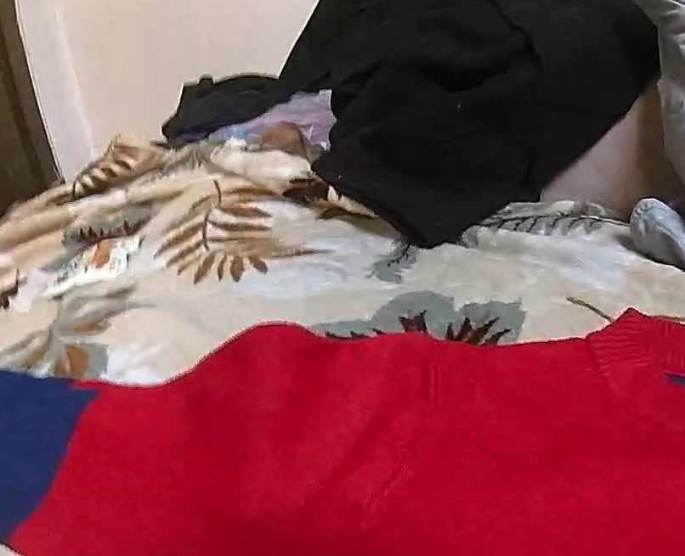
Pixel (207, 247) is how far from the camera?
Options: 0.170 metres | 0.274 metres | 0.442 metres
-> 0.442 metres
Looking at this photo, would you say pixel (186, 255) is nearer to the camera than pixel (42, 112)?
Options: Yes | No
-> Yes
Judging by depth only, is pixel (444, 41) nearer to the viewer than pixel (377, 369)?
Options: Yes | No
-> No
Estimate the distance from the camera to pixel (323, 368).
Options: 0.544 metres | 2.501 metres | 1.166 metres | 0.254 metres
-> 0.254 metres
Let me know whether pixel (252, 201) is farther from the camera than 1 metre.
Options: No | Yes
-> No
how far apart pixel (252, 201) and pixel (377, 369)
Options: 0.635 metres | 0.187 metres | 0.423 metres | 0.281 metres
-> 0.281 metres
